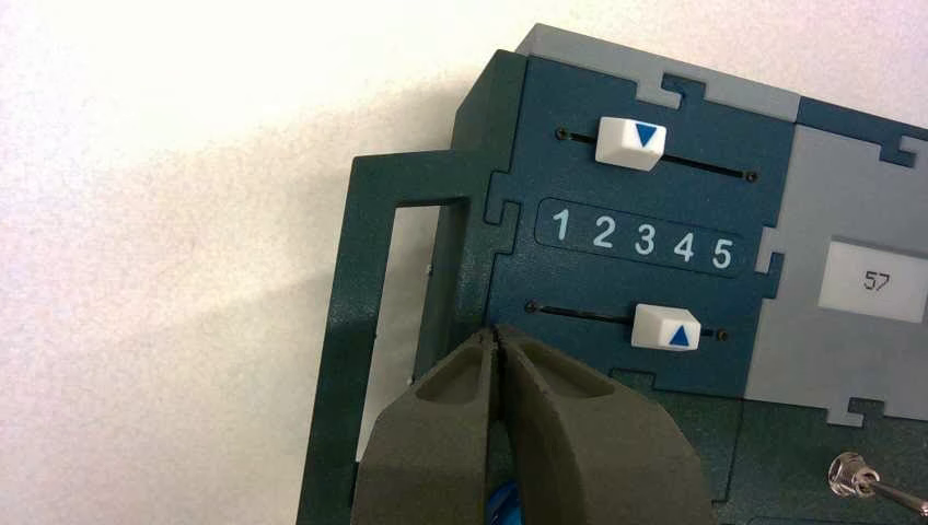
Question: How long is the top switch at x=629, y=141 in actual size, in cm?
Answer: 2.0 cm.

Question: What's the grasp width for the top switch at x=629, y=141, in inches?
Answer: 0.6 in.

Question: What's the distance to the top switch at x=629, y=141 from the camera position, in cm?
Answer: 14.3 cm.

